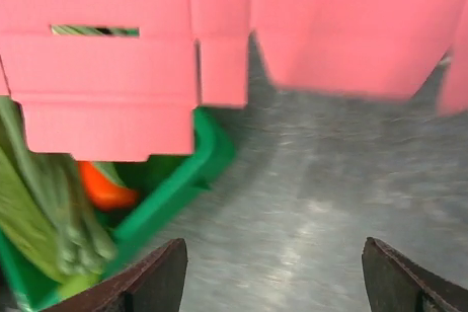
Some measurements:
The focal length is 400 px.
Q1. how much do we shift the wrist sideways to center the fingers on the green crate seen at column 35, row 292
(A) right by 219 mm
(B) left by 219 mm
A1. B

Q2. what's the forward distance to the green crate from the fingertips along the gripper's pointing direction
(A) 58 mm
(B) 124 mm
(C) 85 mm
A2. C

